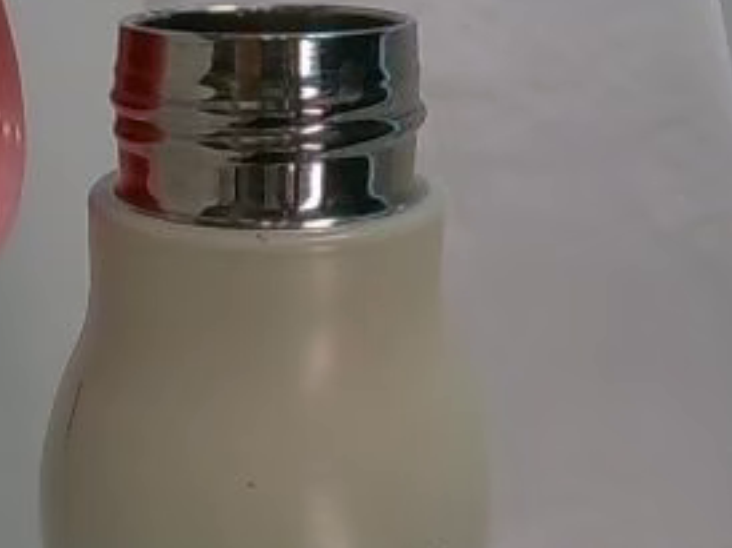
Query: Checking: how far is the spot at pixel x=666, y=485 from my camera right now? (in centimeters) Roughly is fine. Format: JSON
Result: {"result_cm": 56}
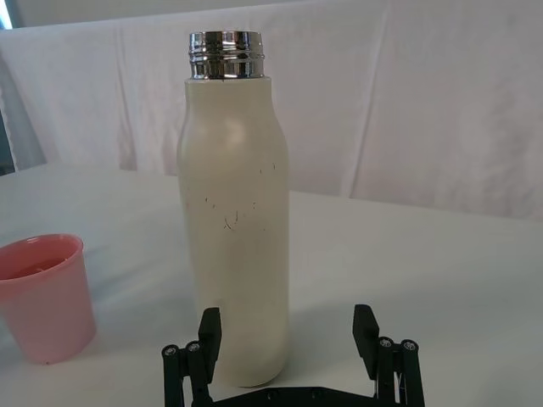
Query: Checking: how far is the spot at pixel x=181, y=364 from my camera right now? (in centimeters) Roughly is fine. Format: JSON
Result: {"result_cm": 14}
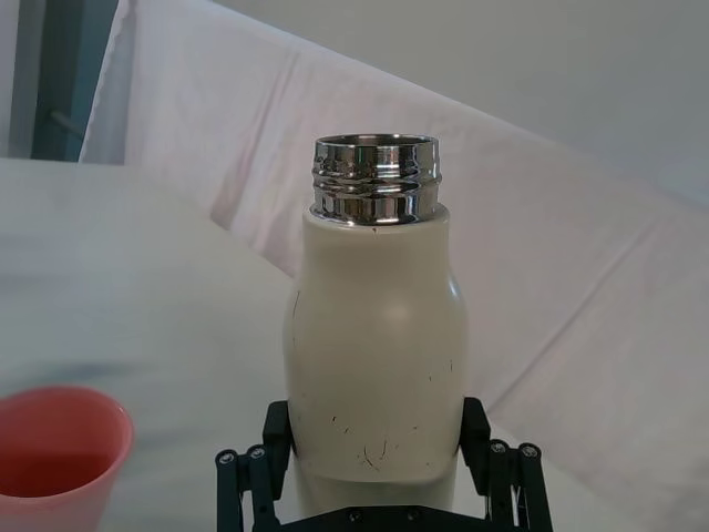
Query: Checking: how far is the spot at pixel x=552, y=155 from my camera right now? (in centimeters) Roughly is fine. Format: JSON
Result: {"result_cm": 49}
